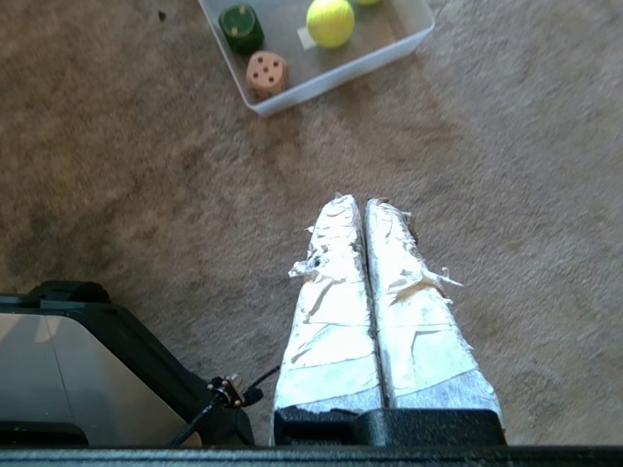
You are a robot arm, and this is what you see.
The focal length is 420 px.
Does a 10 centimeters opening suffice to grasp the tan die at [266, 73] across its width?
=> Yes.
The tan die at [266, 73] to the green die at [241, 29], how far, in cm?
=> Roughly 6.8 centimeters.
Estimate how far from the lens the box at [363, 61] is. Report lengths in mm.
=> Roughly 547 millimeters.
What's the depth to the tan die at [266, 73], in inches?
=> Roughly 21.8 inches.
